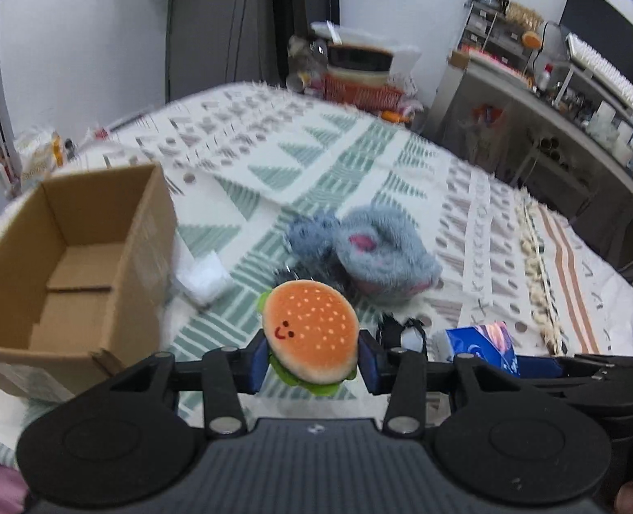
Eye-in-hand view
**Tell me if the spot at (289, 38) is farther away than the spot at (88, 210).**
yes

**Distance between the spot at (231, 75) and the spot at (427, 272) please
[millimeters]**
1390

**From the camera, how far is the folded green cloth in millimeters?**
not in frame

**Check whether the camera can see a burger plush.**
yes

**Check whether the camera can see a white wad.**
yes

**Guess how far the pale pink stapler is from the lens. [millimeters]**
can't see any pale pink stapler

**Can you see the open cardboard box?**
yes

